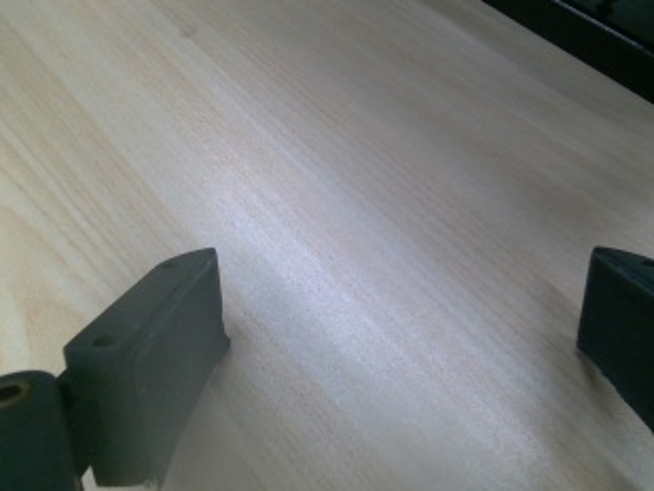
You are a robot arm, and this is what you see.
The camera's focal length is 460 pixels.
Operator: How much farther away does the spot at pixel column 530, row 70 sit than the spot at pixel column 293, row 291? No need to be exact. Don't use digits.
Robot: three centimetres
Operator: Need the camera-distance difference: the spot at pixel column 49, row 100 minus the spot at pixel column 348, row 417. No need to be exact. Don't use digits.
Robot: five centimetres
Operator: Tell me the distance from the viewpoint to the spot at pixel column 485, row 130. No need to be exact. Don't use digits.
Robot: thirteen centimetres
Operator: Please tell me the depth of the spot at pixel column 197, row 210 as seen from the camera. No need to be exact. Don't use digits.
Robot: twelve centimetres
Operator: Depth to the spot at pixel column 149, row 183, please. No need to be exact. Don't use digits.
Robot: thirteen centimetres
